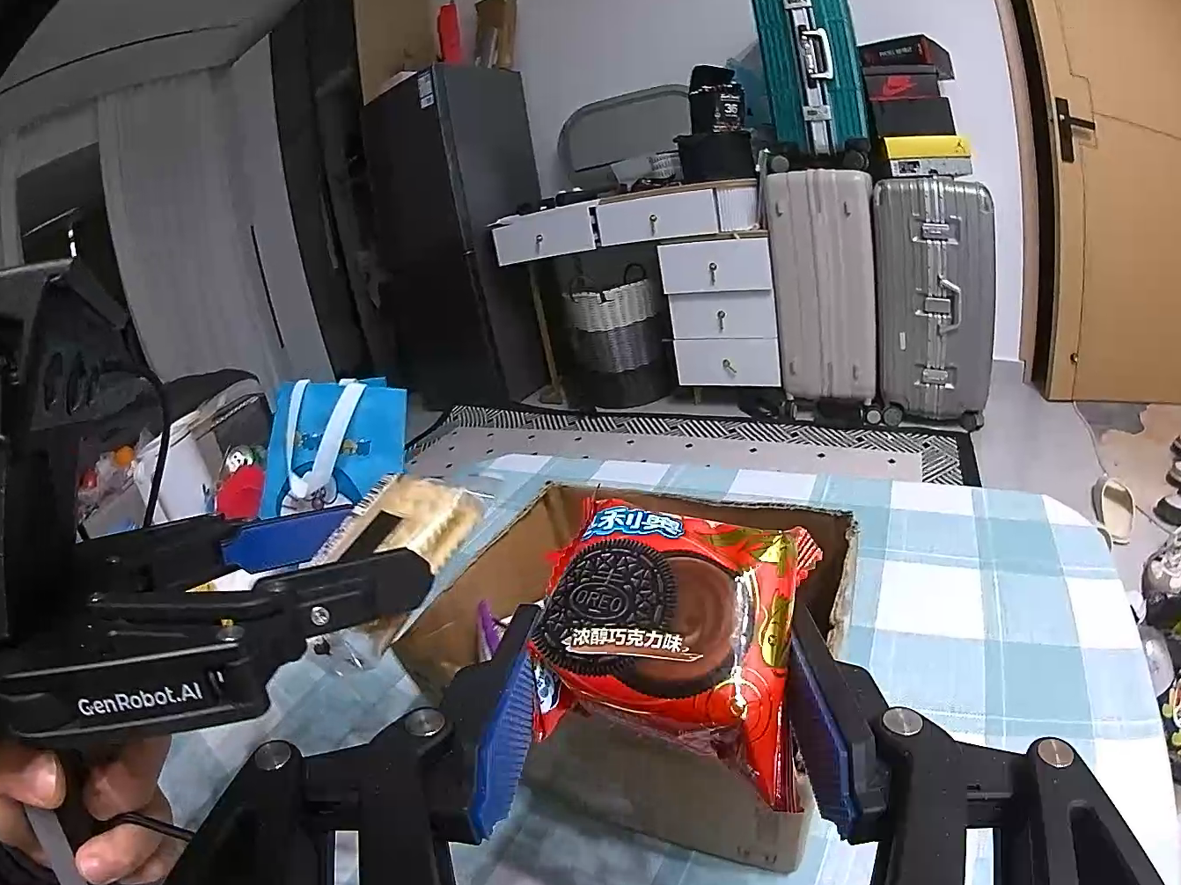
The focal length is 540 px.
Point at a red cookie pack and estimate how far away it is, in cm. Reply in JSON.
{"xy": [668, 618], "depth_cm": 10.2}
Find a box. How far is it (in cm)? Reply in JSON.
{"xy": [624, 777], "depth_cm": 21.7}
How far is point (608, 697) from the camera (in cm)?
9.7
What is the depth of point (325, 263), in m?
2.458
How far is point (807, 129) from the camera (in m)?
1.407
